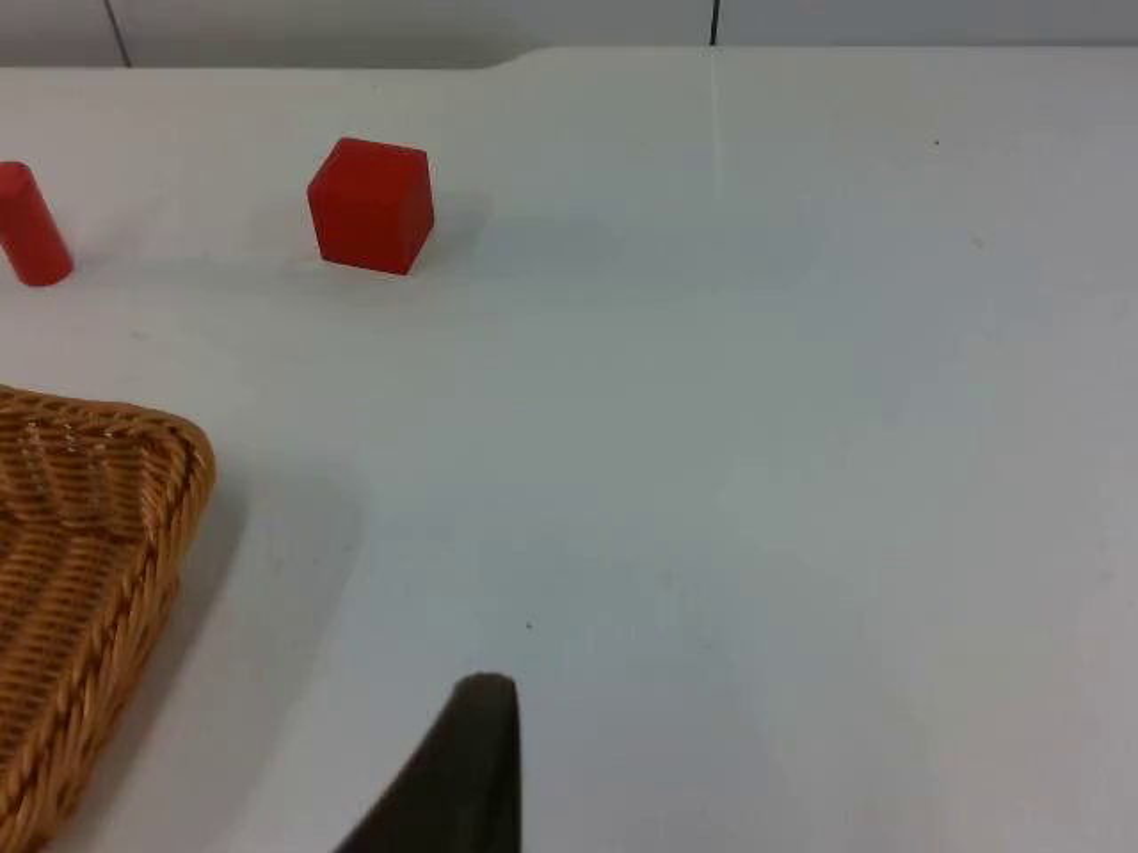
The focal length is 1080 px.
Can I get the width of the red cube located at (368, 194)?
70mm.

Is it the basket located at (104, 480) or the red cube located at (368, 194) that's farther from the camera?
The red cube.

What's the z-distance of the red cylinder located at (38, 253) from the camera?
574mm.

